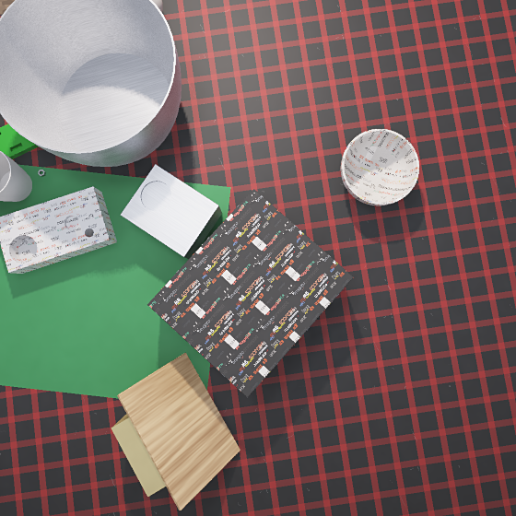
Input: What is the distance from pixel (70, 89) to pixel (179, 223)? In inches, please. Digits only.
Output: 11.8
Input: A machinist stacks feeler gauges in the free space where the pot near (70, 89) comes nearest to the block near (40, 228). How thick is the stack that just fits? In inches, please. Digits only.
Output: 1.2
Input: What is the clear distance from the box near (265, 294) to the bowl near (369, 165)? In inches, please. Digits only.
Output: 3.8
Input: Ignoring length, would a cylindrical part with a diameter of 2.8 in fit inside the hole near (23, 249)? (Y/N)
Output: N
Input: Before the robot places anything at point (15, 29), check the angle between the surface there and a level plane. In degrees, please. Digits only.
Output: 87
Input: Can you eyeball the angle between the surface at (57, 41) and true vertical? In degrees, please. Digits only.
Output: 15
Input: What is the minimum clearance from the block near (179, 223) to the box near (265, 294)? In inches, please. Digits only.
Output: 0.4
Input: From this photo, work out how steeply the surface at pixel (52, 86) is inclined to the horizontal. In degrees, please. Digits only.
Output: 66
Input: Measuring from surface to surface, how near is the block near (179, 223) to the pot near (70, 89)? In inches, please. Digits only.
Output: 0.8
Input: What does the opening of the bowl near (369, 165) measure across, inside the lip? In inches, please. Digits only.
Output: 4.2
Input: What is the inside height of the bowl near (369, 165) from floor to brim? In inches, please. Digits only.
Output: 1.9
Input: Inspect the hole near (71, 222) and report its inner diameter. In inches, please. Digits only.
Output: 0.9
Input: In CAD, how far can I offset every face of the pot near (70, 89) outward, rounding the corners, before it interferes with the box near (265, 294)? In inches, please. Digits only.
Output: 5.8
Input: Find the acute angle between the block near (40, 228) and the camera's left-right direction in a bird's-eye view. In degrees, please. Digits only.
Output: 19
